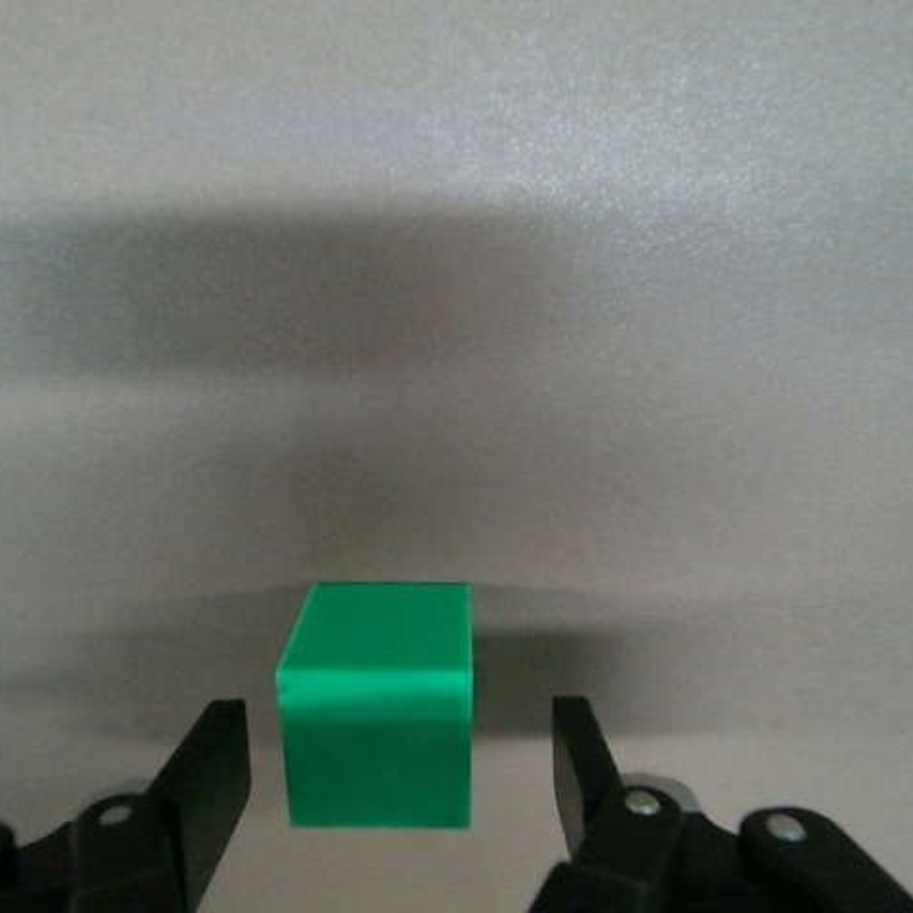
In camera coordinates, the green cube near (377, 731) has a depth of 130 millimetres.
